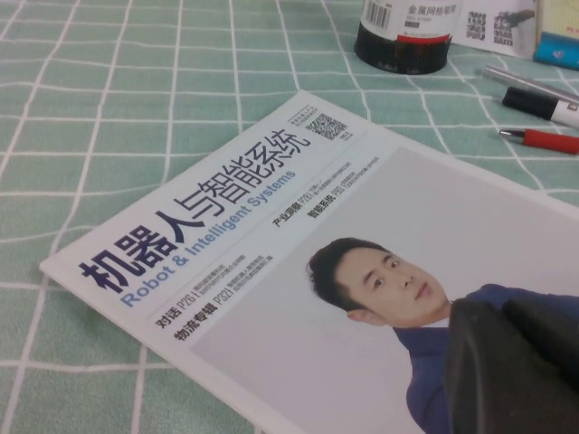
Compute the depth of the spot at (456, 98) in camera coordinates.
Answer:
447 millimeters
Which is closer to where the photo was taken from, the spot at (554, 199) or the spot at (573, 132)?
Answer:
the spot at (554, 199)
Compute the depth of the spot at (34, 367) in camera coordinates.
Answer:
232 millimeters
At what distance from the camera does the spot at (58, 369) appear?
Answer:
232 millimeters
Tell me how far into the scene the spot at (61, 22) sits, measured from the camera.
Answer:
496 millimeters
In this picture, how far from the camera is the spot at (540, 243)?
Answer:
302 millimeters
